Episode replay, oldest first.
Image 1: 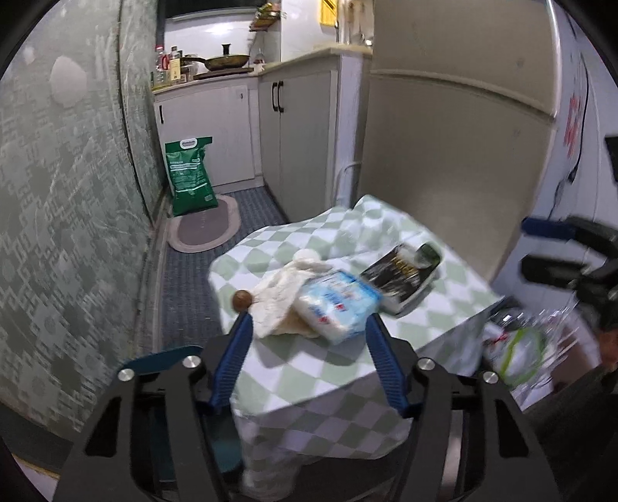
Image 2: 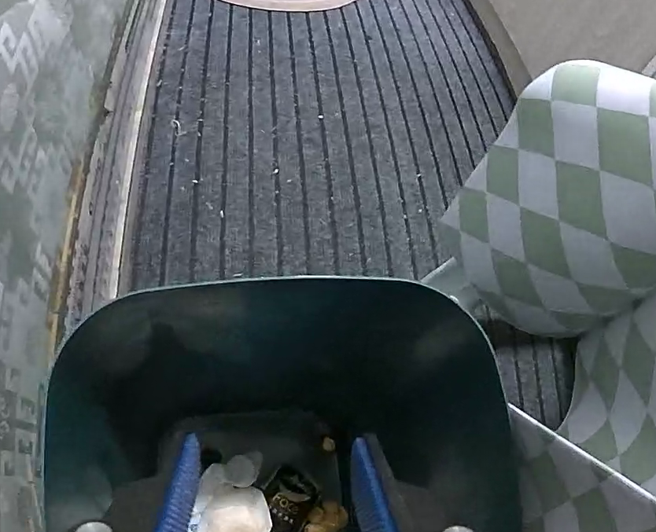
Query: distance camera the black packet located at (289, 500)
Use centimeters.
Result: 41.0
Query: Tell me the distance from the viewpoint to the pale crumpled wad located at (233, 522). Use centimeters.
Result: 38.0
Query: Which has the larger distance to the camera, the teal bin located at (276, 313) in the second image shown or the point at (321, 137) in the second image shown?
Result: point at (321, 137) in the second image shown
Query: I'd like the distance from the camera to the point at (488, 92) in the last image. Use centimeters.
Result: 78.0
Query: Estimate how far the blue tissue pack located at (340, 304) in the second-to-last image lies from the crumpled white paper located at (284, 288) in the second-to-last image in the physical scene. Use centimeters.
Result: 5.5
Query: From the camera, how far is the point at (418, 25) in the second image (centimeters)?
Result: 82.4
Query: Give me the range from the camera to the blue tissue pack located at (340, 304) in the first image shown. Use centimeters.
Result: 17.9
